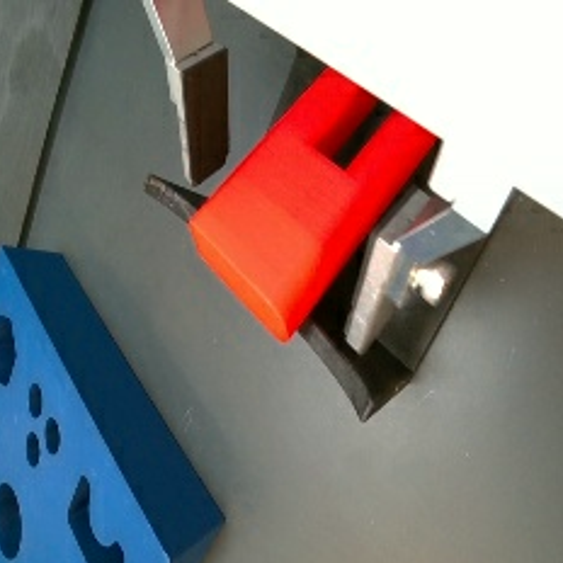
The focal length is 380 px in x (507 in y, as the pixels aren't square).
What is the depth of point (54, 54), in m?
0.314
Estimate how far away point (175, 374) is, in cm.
26.1
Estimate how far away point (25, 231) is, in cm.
36.6
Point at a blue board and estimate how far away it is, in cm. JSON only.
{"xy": [71, 496], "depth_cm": 24.1}
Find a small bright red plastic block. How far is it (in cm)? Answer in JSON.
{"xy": [289, 219], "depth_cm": 14.1}
